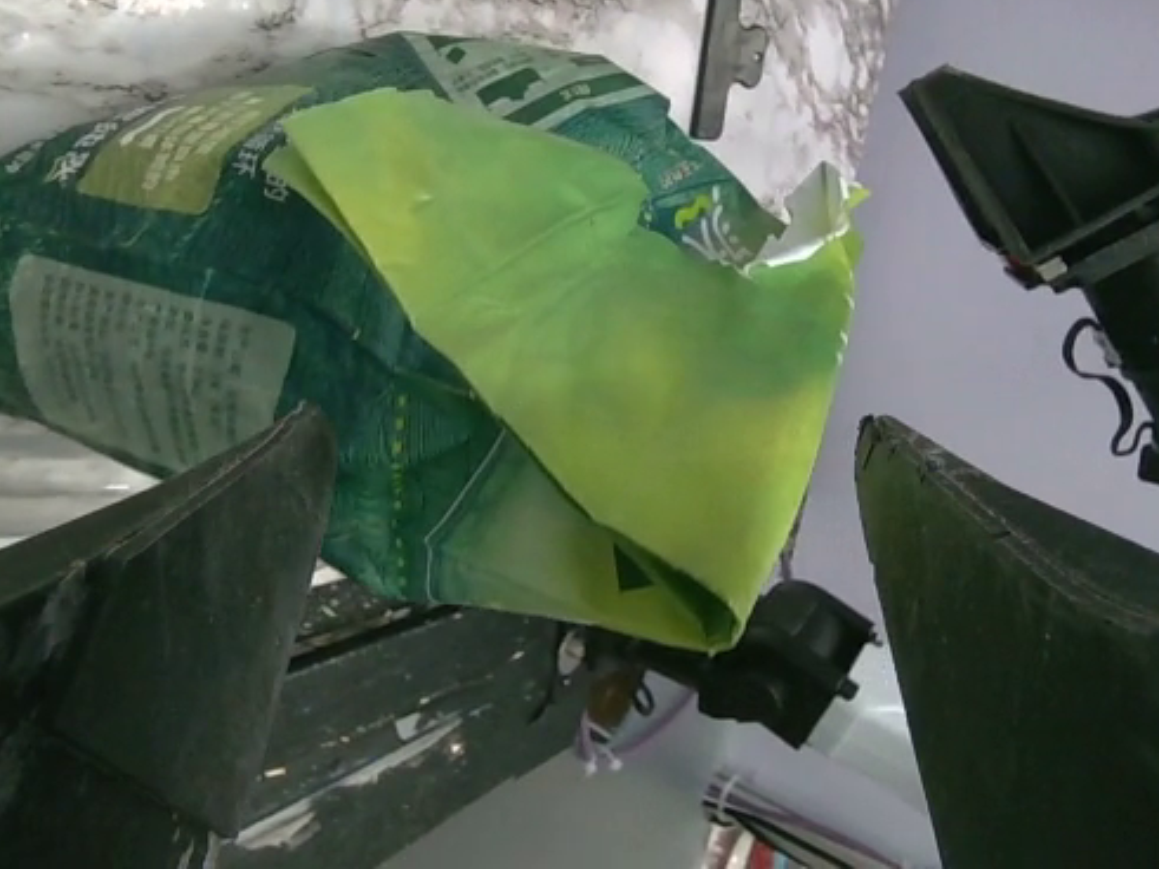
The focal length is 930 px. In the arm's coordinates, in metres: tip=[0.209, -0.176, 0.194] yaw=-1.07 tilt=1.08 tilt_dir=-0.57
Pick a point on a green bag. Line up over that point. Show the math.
Green bag: pixel (142, 296)
Spot straight below the gripper: (517, 406)
Offset right in the image: about -0.007 m
Offset up in the image: about 0.000 m
Image right, in the arm's axes = (cos(yaw), sin(yaw)) = (cos(-1.07), sin(-1.07)) = (0.480, -0.877)
Image up, in the arm's axes = (-sin(yaw), cos(yaw)) = (0.877, 0.480)
Move = offset right * image right + offset up * image up = -0.007 * (0.480, -0.877) + 0.000 * (0.877, 0.480) = (-0.003, 0.006) m
Goal = tip + move = (0.209, -0.176) + (-0.003, 0.006) = (0.206, -0.170) m
Distance to move = sqrt((-0.003)^2 + 0.006^2) = 0.007 m
Lined up to begin with (within 0.02 m)? 0.007 < 0.02, so yes
